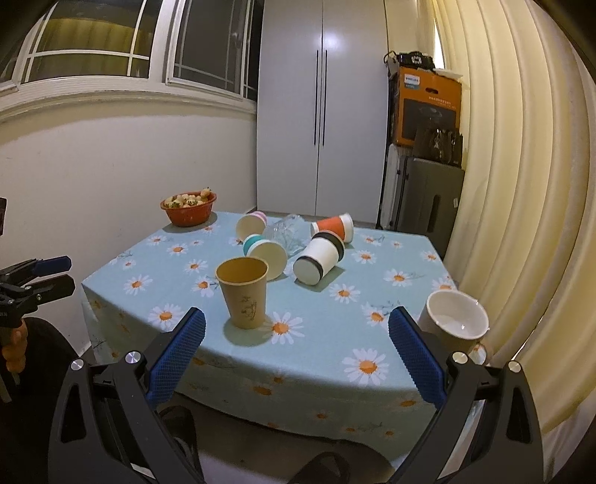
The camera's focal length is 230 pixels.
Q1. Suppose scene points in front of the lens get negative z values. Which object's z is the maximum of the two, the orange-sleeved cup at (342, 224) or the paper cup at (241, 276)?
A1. The paper cup.

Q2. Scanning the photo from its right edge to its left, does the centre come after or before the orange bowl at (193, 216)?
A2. Before.

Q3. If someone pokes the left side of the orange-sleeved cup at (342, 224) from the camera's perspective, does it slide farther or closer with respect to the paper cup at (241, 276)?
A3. Farther.

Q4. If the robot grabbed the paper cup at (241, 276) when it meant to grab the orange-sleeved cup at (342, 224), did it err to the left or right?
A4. Left.

